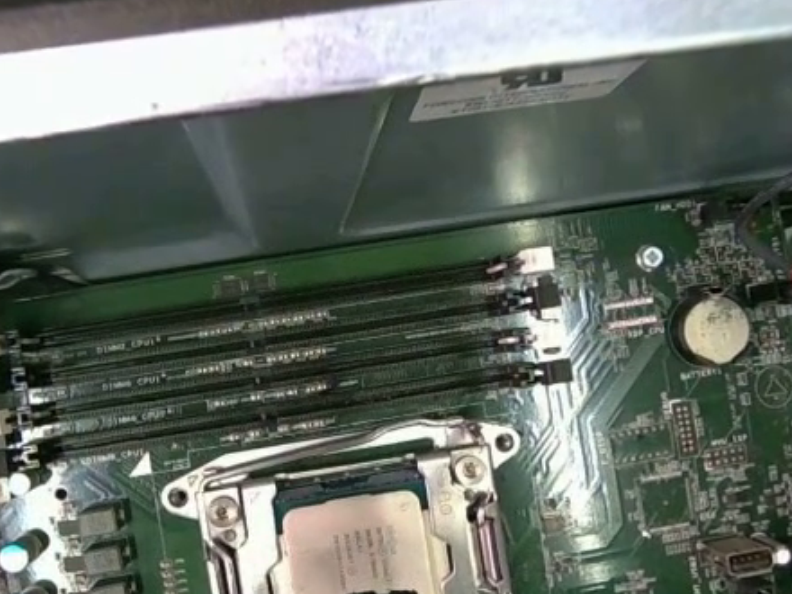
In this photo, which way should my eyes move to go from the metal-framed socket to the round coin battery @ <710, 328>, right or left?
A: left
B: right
B
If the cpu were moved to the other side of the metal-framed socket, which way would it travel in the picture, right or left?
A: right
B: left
A
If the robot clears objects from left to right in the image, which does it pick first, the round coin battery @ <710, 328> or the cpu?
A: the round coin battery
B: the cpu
B
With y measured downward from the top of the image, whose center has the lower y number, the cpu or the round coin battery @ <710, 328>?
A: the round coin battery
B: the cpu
A
